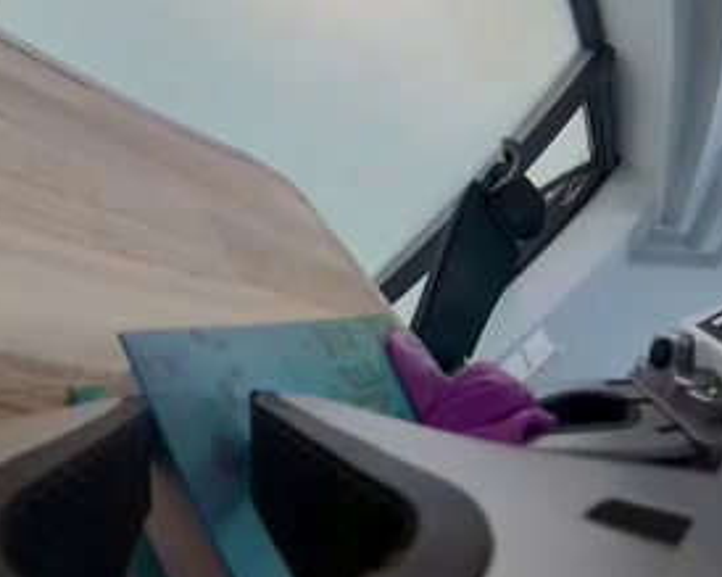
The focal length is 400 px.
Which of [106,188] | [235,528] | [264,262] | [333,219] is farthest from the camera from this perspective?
[333,219]

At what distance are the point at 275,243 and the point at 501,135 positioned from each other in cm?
129.8

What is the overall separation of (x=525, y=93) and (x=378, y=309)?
4.010 feet

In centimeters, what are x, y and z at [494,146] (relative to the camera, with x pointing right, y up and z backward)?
(49.1, 47.7, -142.7)

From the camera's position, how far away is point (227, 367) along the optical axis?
5.26 inches

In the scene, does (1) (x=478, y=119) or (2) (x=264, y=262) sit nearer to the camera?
(2) (x=264, y=262)

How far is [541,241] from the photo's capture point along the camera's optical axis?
2016 millimetres

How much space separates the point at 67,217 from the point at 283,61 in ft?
2.534

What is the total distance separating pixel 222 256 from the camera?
258 millimetres

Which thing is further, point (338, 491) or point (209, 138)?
point (209, 138)

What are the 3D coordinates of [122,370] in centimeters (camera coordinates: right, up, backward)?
(-8.7, -3.5, -13.4)

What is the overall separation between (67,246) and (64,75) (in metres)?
0.229

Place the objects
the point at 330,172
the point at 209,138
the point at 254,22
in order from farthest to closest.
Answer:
the point at 330,172
the point at 254,22
the point at 209,138

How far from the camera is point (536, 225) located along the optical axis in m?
1.062

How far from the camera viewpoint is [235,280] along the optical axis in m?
0.252

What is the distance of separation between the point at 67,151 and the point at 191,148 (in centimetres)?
18.5

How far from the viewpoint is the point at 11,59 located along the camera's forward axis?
18.6 cm

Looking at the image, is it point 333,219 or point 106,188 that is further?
point 333,219

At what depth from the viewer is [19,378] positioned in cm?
9.4

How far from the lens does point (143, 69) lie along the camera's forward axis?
0.612 meters

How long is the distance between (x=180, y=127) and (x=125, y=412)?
38.3 centimetres

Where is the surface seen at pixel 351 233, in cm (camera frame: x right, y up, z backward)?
(-2.7, 18.2, -135.9)

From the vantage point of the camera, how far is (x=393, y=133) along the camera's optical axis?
43.97 inches
